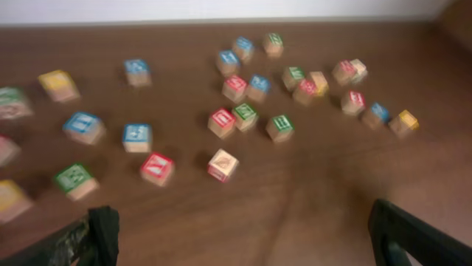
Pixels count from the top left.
Is the blue-lettered cube at <138, 133> found to the left or right of the green-lettered cube at <245, 114> in this wrist-cam image?
(A) left
(B) right
(A) left
Picture the gripper moving 20 centimeters forward the way it points: would its fingertips end up short of the green-lettered cube at <245, 114>?
(A) Yes
(B) No
(A) Yes
Determine whether a 10 centimeters forward translation of the gripper leaves the fingertips short of the point level with the blue-lettered cube at <138, 133>.
(A) Yes
(B) No
(A) Yes
